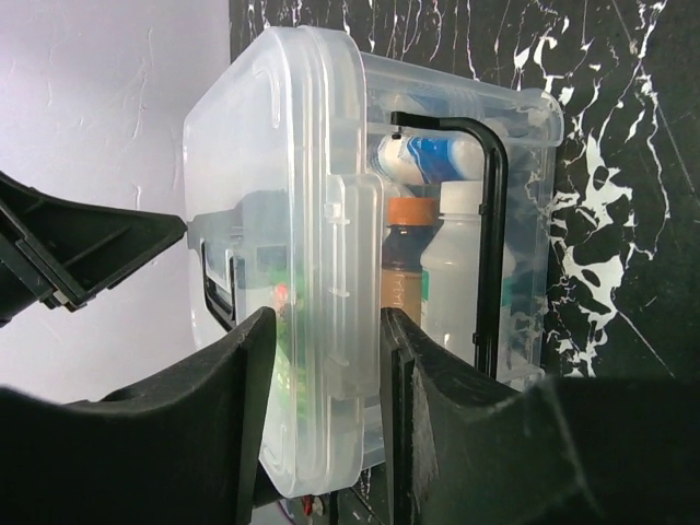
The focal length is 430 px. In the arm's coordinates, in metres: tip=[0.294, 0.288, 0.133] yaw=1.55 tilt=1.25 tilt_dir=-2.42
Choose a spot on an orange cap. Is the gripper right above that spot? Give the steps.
Orange cap: pixel (407, 210)
Spot straight below the gripper: (474, 299)
Gap right in the picture: about -0.025 m
Gap up in the picture: about 0.037 m
Picture right, in the arm's axes = (cos(yaw), sin(yaw)) = (cos(1.55), sin(1.55)) = (0.021, 1.000)
Picture up, in the arm's axes = (-sin(yaw), cos(yaw)) = (-1.000, 0.021)
Move = gap right * picture right + gap up * picture up = -0.025 * (0.021, 1.000) + 0.037 * (-1.000, 0.021) = (-0.038, -0.024) m
Target = tip + move = (0.294, 0.288) + (-0.038, -0.024) = (0.256, 0.264) m
Length of the move = sqrt((-0.038)^2 + (-0.024)^2) = 0.045 m
Lined up (within 0.02 m)? 0.045 >= 0.02, so no
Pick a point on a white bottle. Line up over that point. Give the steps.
White bottle: pixel (451, 257)
Spot straight below the gripper: (474, 299)
Gap right in the picture: about -0.009 m
Gap up in the picture: about 0.018 m
Picture right, in the arm's axes = (cos(yaw), sin(yaw)) = (cos(1.55), sin(1.55)) = (0.021, 1.000)
Picture up, in the arm's axes = (-sin(yaw), cos(yaw)) = (-1.000, 0.021)
Move = gap right * picture right + gap up * picture up = -0.009 * (0.021, 1.000) + 0.018 * (-1.000, 0.021) = (-0.018, -0.009) m
Target = tip + move = (0.294, 0.288) + (-0.018, -0.009) = (0.276, 0.279) m
Length of the move = sqrt((-0.018)^2 + (-0.009)^2) = 0.02012 m
Lined up to begin with (within 0.02 m)? 0.02012 >= 0.02, so no
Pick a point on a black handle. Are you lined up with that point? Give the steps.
Black handle: pixel (492, 212)
Spot straight below the gripper: (474, 299)
Gap right in the picture: about 0.020 m
Gap up in the picture: about 0.036 m
Picture right, in the arm's axes = (cos(yaw), sin(yaw)) = (cos(1.55), sin(1.55)) = (0.021, 1.000)
Picture up, in the arm's axes = (-sin(yaw), cos(yaw)) = (-1.000, 0.021)
Move = gap right * picture right + gap up * picture up = 0.020 * (0.021, 1.000) + 0.036 * (-1.000, 0.021) = (-0.036, 0.021) m
Target = tip + move = (0.294, 0.288) + (-0.036, 0.021) = (0.258, 0.309) m
Length of the move = sqrt((-0.036)^2 + 0.021^2) = 0.042 m
Lined up (within 0.02 m)? 0.042 >= 0.02, so no
